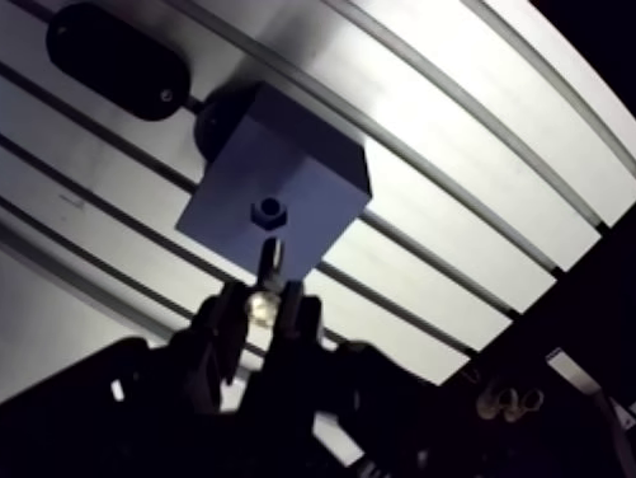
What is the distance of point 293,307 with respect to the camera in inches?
6.05

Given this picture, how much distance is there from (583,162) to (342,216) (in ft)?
0.595

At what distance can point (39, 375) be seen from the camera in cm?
40.3

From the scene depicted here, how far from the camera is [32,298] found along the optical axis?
1.157 ft

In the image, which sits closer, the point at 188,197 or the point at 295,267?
the point at 295,267

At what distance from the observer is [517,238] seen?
34.0cm

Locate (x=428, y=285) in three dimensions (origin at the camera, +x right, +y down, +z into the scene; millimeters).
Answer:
(81, 34, 351)

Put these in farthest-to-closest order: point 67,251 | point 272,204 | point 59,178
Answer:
1. point 67,251
2. point 59,178
3. point 272,204

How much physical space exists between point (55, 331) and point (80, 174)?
150mm

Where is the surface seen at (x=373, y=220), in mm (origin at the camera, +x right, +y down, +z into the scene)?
(38, -13, 331)

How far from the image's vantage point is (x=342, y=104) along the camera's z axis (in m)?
0.291

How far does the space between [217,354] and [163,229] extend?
21.1 cm

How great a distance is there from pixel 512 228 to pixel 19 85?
36.6 centimetres

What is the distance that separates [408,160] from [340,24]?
9.8 centimetres

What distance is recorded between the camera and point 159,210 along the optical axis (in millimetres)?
324

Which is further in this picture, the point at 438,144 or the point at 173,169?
the point at 173,169

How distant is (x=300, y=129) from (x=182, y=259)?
150 millimetres

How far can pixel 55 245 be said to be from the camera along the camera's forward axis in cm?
34.3

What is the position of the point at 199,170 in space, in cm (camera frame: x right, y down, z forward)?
(-7.7, -4.4, 30.8)

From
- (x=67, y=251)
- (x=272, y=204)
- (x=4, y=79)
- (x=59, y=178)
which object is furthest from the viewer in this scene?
(x=67, y=251)

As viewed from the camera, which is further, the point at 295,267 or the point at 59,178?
the point at 59,178

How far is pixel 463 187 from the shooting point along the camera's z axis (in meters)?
0.318

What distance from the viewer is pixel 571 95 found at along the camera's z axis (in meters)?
0.278
